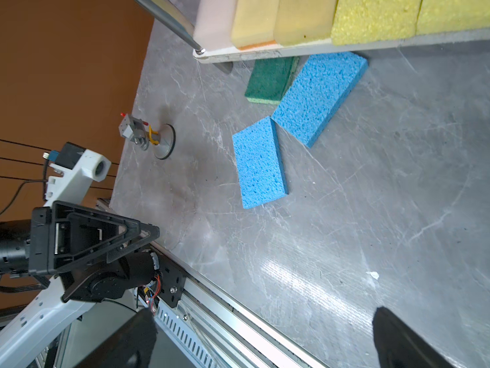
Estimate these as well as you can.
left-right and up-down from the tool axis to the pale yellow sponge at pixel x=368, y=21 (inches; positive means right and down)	(4.1, -5.1)
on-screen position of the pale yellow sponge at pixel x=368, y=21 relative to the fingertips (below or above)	above
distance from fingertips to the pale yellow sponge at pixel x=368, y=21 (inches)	10.2
